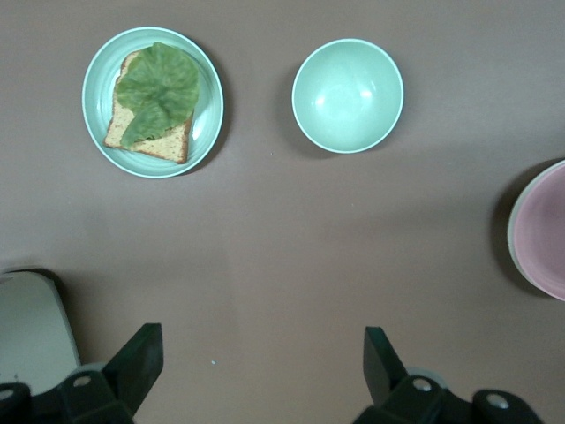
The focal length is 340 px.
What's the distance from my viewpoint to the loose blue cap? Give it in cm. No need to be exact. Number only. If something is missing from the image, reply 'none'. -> none
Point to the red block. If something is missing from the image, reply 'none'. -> none
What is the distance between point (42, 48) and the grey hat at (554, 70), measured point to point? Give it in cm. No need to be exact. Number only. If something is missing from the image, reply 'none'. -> none
